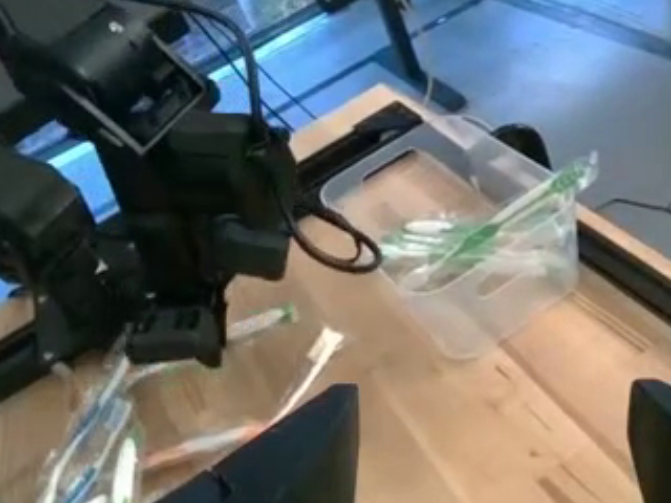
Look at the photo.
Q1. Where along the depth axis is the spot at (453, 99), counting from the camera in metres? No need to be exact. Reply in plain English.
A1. The depth is 2.6 meters.

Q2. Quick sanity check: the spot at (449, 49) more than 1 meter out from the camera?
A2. yes

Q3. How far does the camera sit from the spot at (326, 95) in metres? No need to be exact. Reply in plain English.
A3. The camera is 3.1 meters from the spot at (326, 95).

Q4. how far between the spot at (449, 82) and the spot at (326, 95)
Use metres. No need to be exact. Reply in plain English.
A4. About 0.6 meters, straight-line.

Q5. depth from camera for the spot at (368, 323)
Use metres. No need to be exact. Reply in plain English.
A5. Its depth is about 0.6 meters.

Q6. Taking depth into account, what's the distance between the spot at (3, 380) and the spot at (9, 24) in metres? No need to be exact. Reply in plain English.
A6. Estimated: 0.4 meters.

